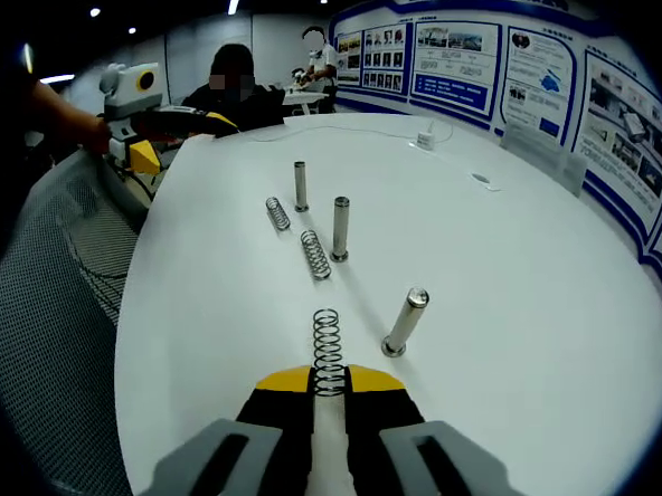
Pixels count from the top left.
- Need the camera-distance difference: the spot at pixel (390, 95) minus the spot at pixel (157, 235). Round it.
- Looks like 2.48 m.
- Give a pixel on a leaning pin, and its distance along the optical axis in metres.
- (405, 322), 0.12 m
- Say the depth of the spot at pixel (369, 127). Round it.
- It's about 0.65 m away.
